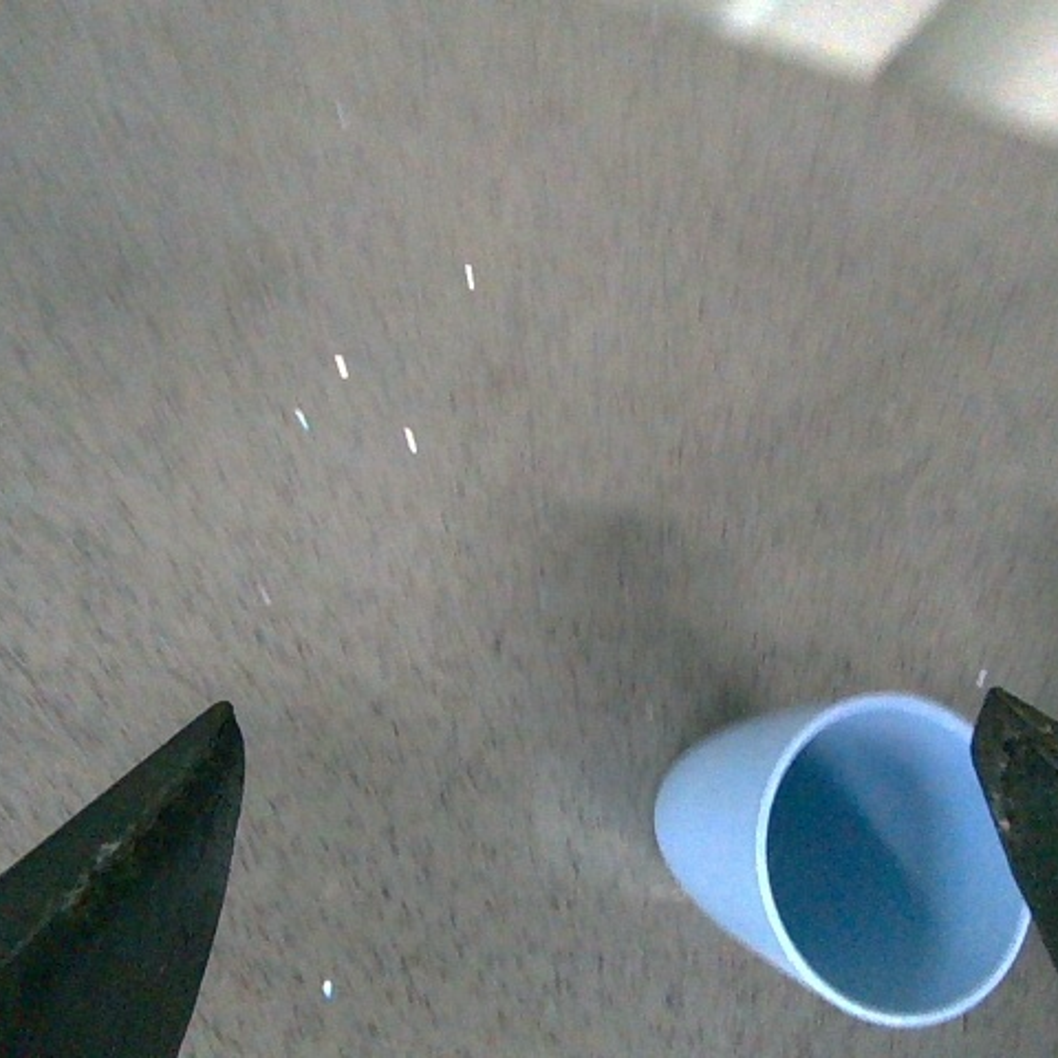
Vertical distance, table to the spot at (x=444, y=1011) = 0.0 in
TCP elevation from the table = 7.9 in
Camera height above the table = 11.7 in
